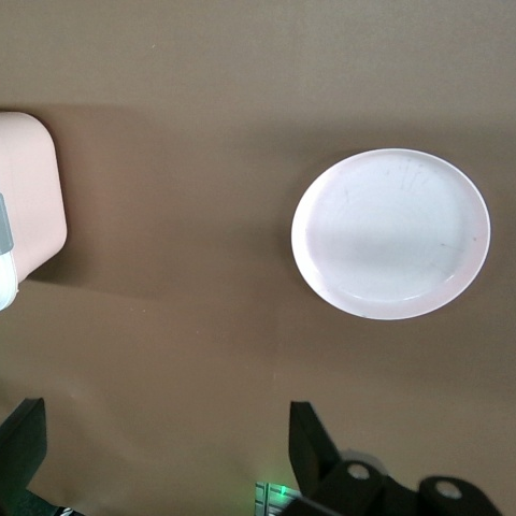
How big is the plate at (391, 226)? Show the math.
Real span ≈ 18.2 cm
Edge pixels: (390, 148), (390, 318)
Apparent span = 318 − 148 = 170 px
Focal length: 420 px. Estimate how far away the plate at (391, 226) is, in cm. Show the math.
Distance from the camera = focal length × real span ÷ apparent span = 420 × 18.2 ÷ 170 = 45.0 cm
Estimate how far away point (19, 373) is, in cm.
76.5
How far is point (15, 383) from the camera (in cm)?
78.4
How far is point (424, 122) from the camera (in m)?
0.38
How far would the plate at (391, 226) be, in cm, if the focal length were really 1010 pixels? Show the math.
Distance from the camera = focal length × real span ÷ apparent span = 1010 × 18.2 ÷ 170 = 108.1 cm
